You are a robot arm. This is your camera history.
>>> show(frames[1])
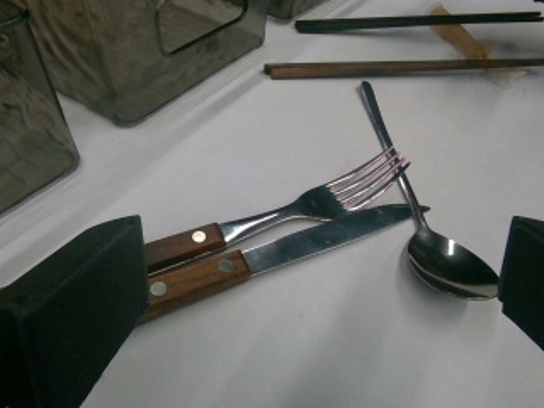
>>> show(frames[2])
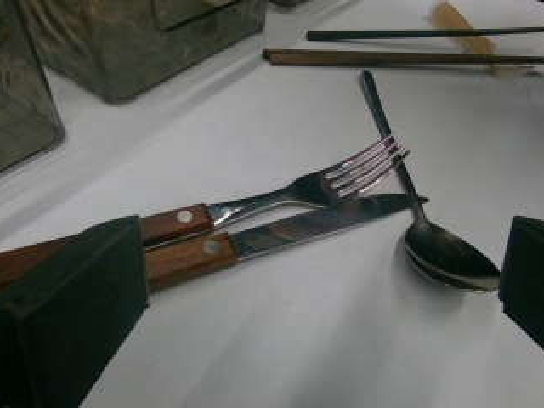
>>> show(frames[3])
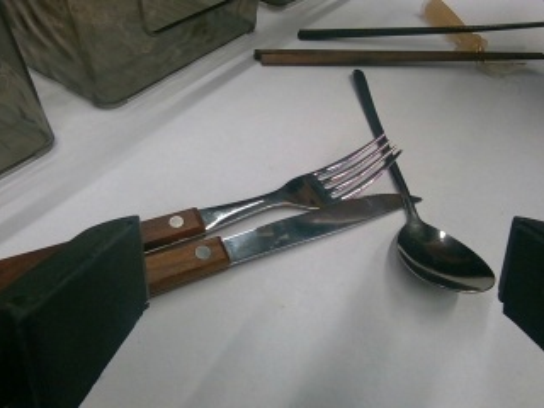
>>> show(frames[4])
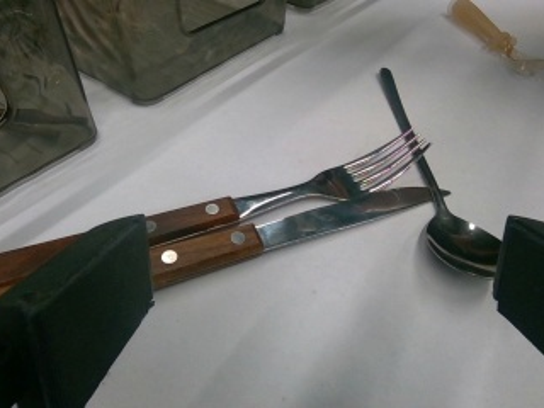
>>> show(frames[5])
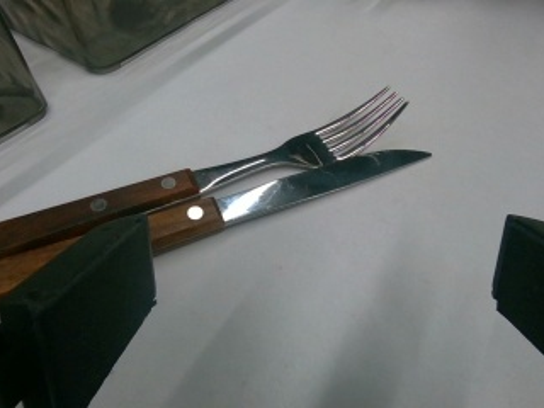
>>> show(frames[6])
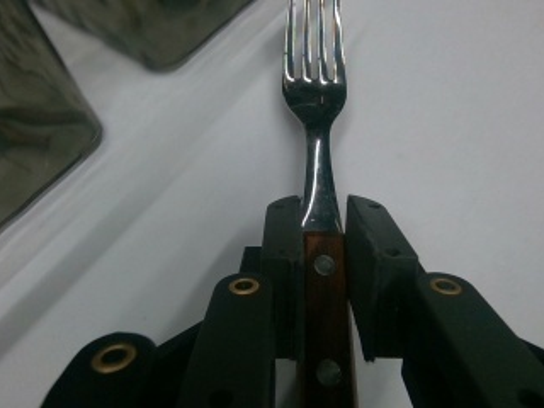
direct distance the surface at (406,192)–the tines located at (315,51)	6.5 centimetres.
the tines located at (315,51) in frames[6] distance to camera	14.3 centimetres.
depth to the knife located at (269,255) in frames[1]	16.9 centimetres.
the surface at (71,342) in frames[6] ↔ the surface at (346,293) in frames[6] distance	8.1 centimetres.
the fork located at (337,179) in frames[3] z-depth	19.6 centimetres.
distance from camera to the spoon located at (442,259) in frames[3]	15.4 centimetres.
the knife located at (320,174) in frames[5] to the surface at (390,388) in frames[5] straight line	9.0 centimetres.
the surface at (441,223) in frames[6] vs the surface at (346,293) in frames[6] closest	The surface at (346,293) in frames[6].
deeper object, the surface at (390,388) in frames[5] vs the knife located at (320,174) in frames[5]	The knife located at (320,174) in frames[5].
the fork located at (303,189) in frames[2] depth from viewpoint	18.4 centimetres.
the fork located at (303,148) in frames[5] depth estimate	17.6 centimetres.
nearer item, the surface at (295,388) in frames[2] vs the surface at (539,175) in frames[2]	The surface at (295,388) in frames[2].
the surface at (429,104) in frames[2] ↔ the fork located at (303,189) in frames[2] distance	13.5 centimetres.
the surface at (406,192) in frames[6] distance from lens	12.9 centimetres.
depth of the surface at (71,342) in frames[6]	10.9 centimetres.
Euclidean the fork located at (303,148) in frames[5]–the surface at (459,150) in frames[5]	8.2 centimetres.
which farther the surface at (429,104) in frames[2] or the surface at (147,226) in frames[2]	The surface at (429,104) in frames[2].
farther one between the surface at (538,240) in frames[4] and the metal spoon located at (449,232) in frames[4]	The metal spoon located at (449,232) in frames[4].
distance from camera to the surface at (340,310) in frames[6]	8.2 centimetres.
